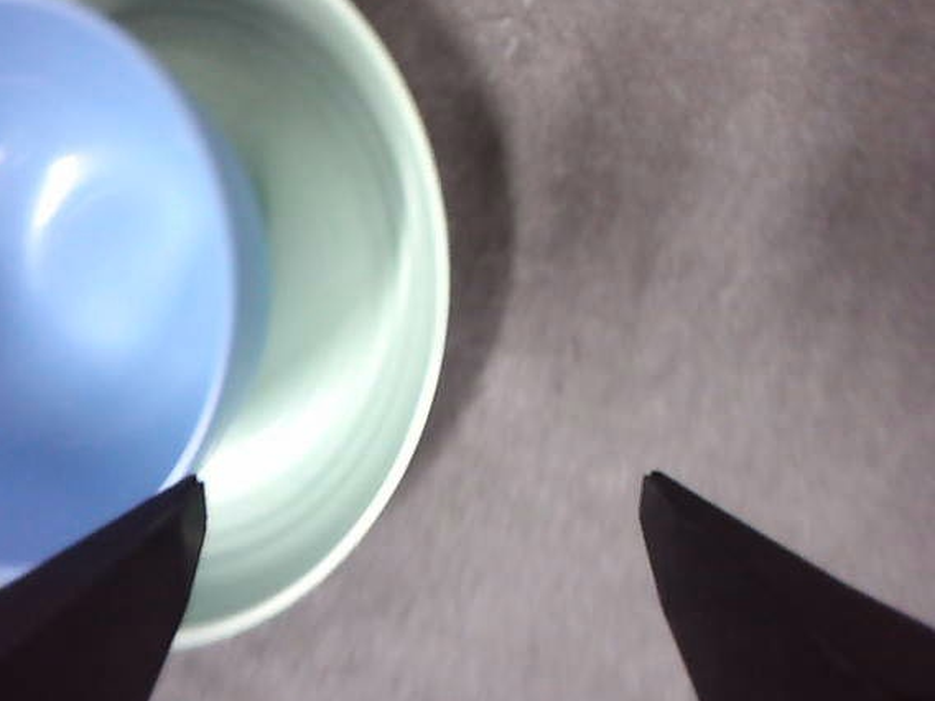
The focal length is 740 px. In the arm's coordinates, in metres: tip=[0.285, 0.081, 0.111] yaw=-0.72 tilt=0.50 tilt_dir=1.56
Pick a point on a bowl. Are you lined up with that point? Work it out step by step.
Bowl: pixel (40, 273)
Going straight down, the gripper lands at: (525, 432)
Offset right in the image: about -0.155 m
Offset up in the image: about 0.043 m
Image right, in the arm's axes = (cos(yaw), sin(yaw)) = (cos(-0.72), sin(-0.72)) = (0.752, -0.659)
Image up, in the arm's axes = (-sin(yaw), cos(yaw)) = (0.659, 0.752)
Move = offset right * image right + offset up * image up = -0.155 * (0.752, -0.659) + 0.043 * (0.659, 0.752) = (-0.088, 0.134) m
Target = tip + move = (0.285, 0.081) + (-0.088, 0.134) = (0.197, 0.215) m
Distance to move = sqrt((-0.088)^2 + 0.134^2) = 0.160 m
Lined up (within 0.02 m)? 0.160 >= 0.02, so no
